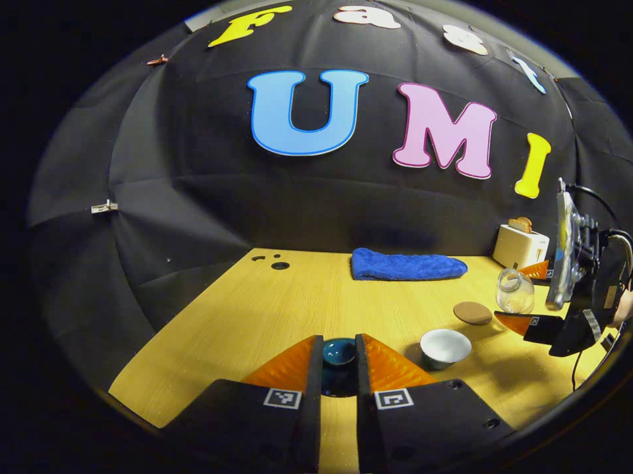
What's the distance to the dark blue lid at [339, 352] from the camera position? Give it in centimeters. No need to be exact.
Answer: The camera is 11 centimeters from the dark blue lid at [339, 352].
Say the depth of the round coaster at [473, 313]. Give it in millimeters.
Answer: Maybe 337 millimeters.
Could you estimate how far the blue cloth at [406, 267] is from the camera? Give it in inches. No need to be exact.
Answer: Somewhere near 23 inches.
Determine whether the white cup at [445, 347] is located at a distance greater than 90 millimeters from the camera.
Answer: yes
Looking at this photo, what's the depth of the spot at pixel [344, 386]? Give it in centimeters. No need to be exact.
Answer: Estimated at 8 centimeters.
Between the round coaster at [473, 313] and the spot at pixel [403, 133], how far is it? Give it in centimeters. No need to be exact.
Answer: About 55 centimeters.
